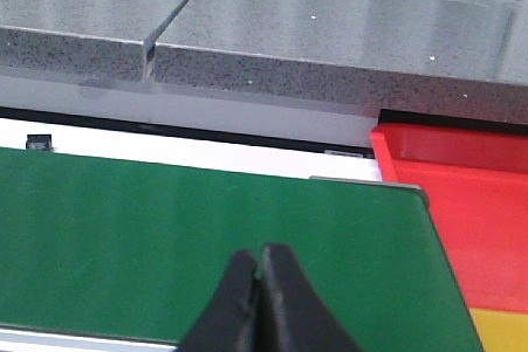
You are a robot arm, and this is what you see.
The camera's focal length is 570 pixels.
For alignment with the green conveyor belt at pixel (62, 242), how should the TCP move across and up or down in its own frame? The sideways and vertical offset from the gripper's axis to the green conveyor belt at pixel (62, 242) is 4.1 inches to the left and 3.4 inches down.
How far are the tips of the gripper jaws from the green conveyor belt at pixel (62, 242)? The green conveyor belt at pixel (62, 242) is 8.3 inches away.
